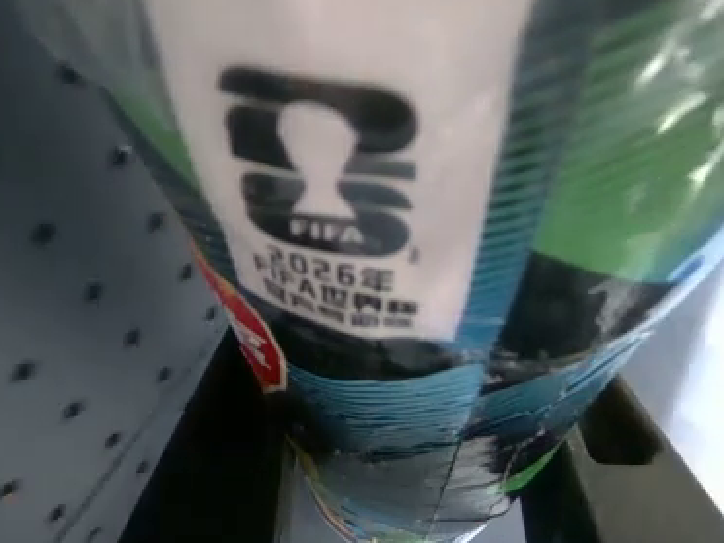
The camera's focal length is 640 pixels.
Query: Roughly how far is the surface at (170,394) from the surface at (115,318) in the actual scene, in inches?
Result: 1.9 in
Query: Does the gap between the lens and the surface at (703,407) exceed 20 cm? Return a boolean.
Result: true
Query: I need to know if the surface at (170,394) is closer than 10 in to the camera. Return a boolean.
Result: true
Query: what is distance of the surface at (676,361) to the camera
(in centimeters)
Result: 27.8 cm
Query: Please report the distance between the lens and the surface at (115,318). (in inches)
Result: 6.6 in
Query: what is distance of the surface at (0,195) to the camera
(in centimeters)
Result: 12.3 cm
